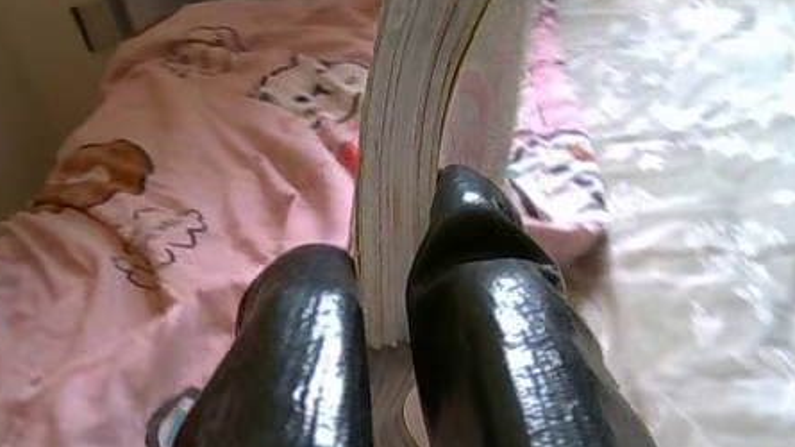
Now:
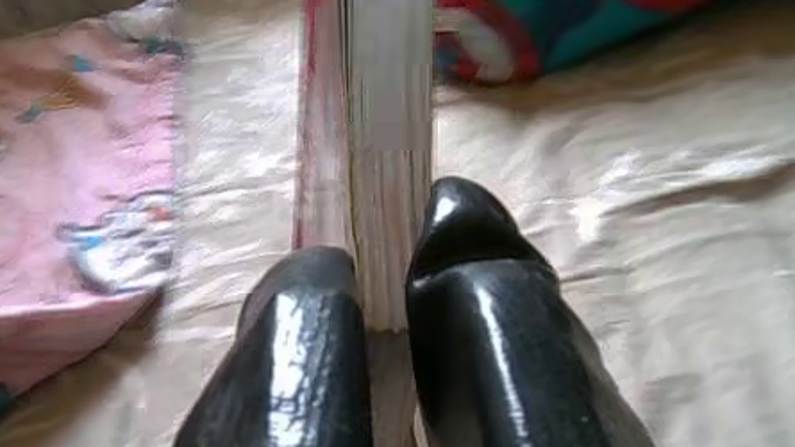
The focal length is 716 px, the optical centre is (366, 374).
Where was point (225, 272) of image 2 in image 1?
[669, 221]
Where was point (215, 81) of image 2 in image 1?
[596, 32]
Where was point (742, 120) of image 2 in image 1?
out of view
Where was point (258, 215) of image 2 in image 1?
[690, 168]
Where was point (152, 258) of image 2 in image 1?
[593, 195]
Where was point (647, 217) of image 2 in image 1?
out of view
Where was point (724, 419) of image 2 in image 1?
out of view
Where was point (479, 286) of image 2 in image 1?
moved
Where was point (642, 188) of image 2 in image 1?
out of view
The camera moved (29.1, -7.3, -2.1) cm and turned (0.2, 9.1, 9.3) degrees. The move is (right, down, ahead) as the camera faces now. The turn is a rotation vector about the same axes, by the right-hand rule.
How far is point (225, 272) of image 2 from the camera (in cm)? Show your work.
Match in image 1: (669, 221)
Lens distortion: small
Corrected for the turn = (669, 221) rotated by (-0.2, -9.1, -9.3) degrees = (516, 195)
Disparity in x = 516 - 225 = 291 px
Pixels from centre = 516 - 366 = 150 px
Depth = (focal length * move right - pixels from centre * move ahead) / disparity = (716 * 29.1 - 150 * (-2.1)) / 291 = (20835.6 - (-315)) / 291 = 21150.6 / 291 = 72.7 cm
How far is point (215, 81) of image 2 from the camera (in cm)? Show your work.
Match in image 1: (596, 32)
Lens distortion: small
Corrected for the turn = (596, 32) rotated by (-0.2, -9.1, -9.3) degrees = (421, 23)
Disparity in x = 421 - 215 = 206 px
Pixels from centre = 421 - 366 = 55 px
Depth = (focal length * move right - pixels from centre * move ahead) / disparity = (716 * 29.1 - 55 * (-2.1)) / 206 = (20835.6 - (-115.5)) / 206 = 20951.1 / 206 = 101.7 cm
